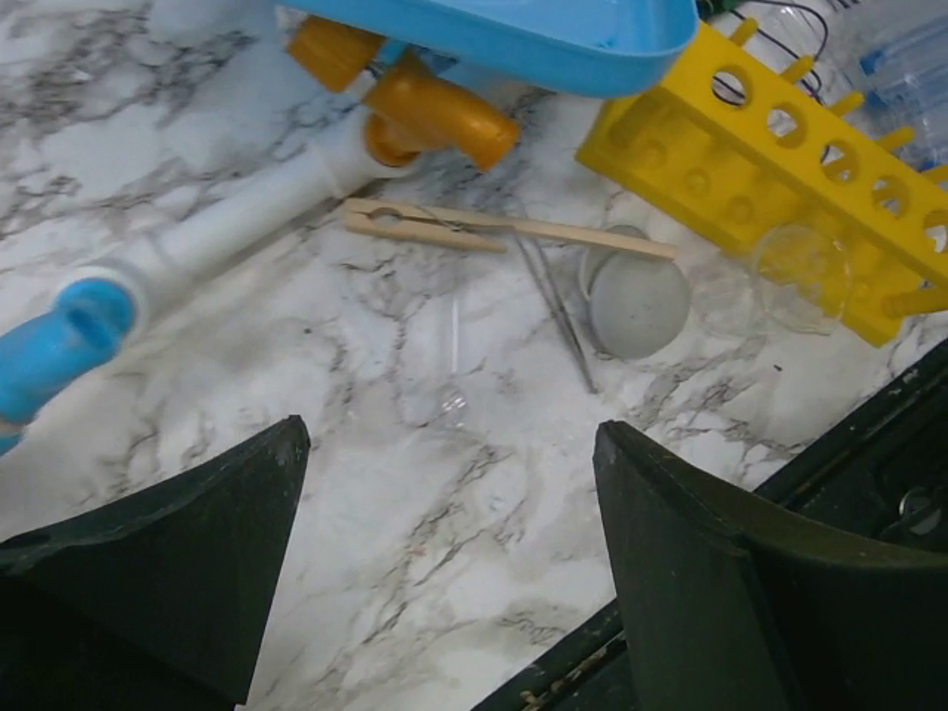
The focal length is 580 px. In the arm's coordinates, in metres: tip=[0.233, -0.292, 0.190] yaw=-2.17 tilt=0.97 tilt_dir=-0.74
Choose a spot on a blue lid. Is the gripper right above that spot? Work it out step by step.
Blue lid: at (590, 48)
Where the gripper would land: (404, 422)
Error right in the image ≈ 0.041 m
Error up in the image ≈ 0.113 m
Image right, in the arm's axes = (cos(yaw), sin(yaw)) = (cos(-2.17), sin(-2.17)) = (-0.564, -0.826)
Image up, in the arm's axes = (-sin(yaw), cos(yaw)) = (0.826, -0.564)
Move = error right × image right + error up × image up = 0.041 × (-0.564, -0.826) + 0.113 × (0.826, -0.564) = (0.070, -0.098) m
New position = tip + move = (0.233, -0.292) + (0.070, -0.098) = (0.303, -0.390) m
Distance to move = √(0.070² + (-0.098)²) = 0.120 m
Lined up (within 0.02 m)? 0.120 ≥ 0.02, so no
